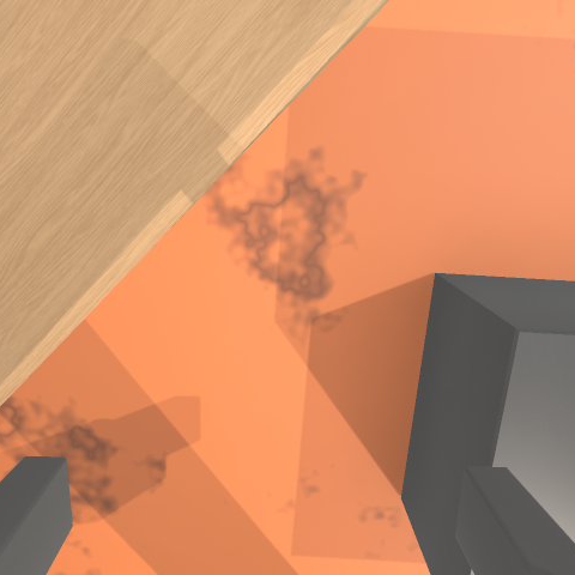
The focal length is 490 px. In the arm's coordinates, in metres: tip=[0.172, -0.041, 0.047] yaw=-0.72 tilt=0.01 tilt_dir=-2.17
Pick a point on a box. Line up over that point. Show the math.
Box: pixel (533, 411)
Going straight down, the gripper lands at: (266, 337)
Offset right in the picture ~ 0.073 m
Offset up in the picture ~ 0.004 m
Picture right, in the arm's axes = (cos(yaw), sin(yaw)) = (cos(-0.72), sin(-0.72)) = (0.752, -0.659)
Picture up, in the arm's axes = (-sin(yaw), cos(yaw)) = (0.659, 0.752)
Move = offset right * picture right + offset up * picture up = 0.073 * (0.752, -0.659) + 0.004 * (0.659, 0.752) = (0.058, -0.045) m
New position = tip + move = (0.172, -0.041) + (0.058, -0.045) = (0.230, -0.086) m
Distance to move = sqrt(0.058**2 + (-0.045)**2) = 0.073 m
Lined up already (within 0.02 m)? 0.073 >= 0.02, so no
